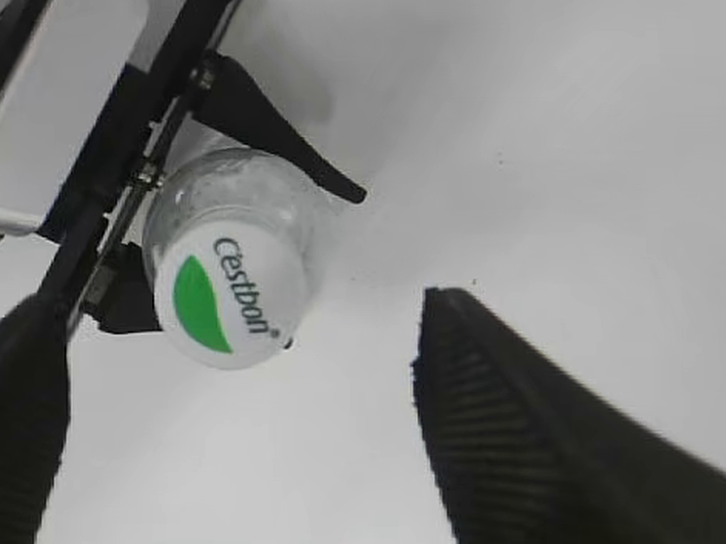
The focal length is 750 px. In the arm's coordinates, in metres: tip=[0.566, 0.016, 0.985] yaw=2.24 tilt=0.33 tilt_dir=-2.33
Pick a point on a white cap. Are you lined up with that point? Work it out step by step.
White cap: pixel (231, 287)
Spot straight below the gripper: (253, 295)
Offset right in the picture ~ -0.004 m
Offset up in the picture ~ 0.002 m
Picture right, in the arm's axes = (cos(yaw), sin(yaw)) = (cos(2.24), sin(2.24)) = (-0.620, 0.784)
Picture up, in the arm's axes = (-sin(yaw), cos(yaw)) = (-0.784, -0.620)
Move = offset right * picture right + offset up * picture up = -0.004 * (-0.620, 0.784) + 0.002 * (-0.784, -0.620) = (0.001, -0.004) m
New position = tip + move = (0.566, 0.016) + (0.001, -0.004) = (0.567, 0.012) m
Length of the move = sqrt(0.001**2 + (-0.004)**2) = 0.004 m
Lined up (within 0.02 m)? 0.004 < 0.02, so yes
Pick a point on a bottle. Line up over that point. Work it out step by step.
Bottle: pixel (239, 222)
Spot straight below the gripper: (253, 295)
Offset right in the picture ~ -0.002 m
Offset up in the picture ~ 0.015 m
Picture right, in the arm's axes = (cos(yaw), sin(yaw)) = (cos(2.24), sin(2.24)) = (-0.620, 0.784)
Picture up, in the arm's axes = (-sin(yaw), cos(yaw)) = (-0.784, -0.620)
Move = offset right * picture right + offset up * picture up = -0.002 * (-0.620, 0.784) + 0.015 * (-0.784, -0.620) = (-0.011, -0.011) m
New position = tip + move = (0.566, 0.016) + (-0.011, -0.011) = (0.555, 0.005) m
Length of the move = sqrt((-0.011)**2 + (-0.011)**2) = 0.016 m
Already lined up (within 0.02 m)? 0.016 < 0.02, so yes
